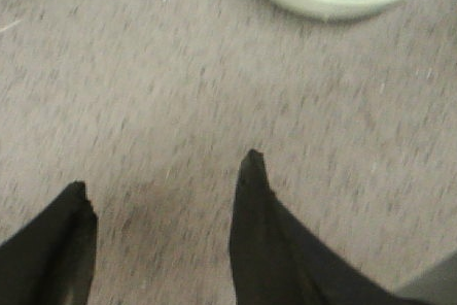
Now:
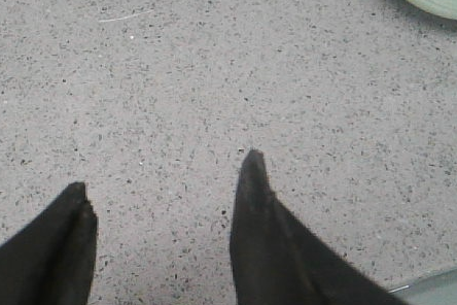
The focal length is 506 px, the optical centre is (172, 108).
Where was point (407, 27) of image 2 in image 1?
[287, 29]
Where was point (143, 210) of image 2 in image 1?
out of view
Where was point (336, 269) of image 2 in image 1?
on the gripper
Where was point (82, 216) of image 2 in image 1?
on the gripper
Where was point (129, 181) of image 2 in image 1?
out of view
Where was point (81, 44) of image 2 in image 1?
out of view
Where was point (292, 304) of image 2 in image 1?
on the gripper
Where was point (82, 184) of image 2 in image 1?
on the gripper
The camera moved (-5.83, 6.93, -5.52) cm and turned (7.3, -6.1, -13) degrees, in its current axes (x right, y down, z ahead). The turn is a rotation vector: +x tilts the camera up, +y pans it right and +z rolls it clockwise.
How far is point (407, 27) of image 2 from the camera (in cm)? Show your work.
In image 1: (287, 29)
Lens distortion: small
Without the rotation = (287, 29) rotated by (-7.3, 6.1, 13) degrees = (352, 127)
Shift in y = 127 − 27 = 100 px
Pixels from centre = 127 − 108 = 19 px
Depth = (focal length × move down − pixels from centre × move ahead) / shift = (506 × 6.93 − 19 × (-5.52)) / 100 = (3506.58 − (-104.88)) / 100 = 3611.46 / 100 = 36.1 cm
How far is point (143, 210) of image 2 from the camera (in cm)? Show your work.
In image 1: out of view, so can't triangulate
Depth ≈ 30.3 cm
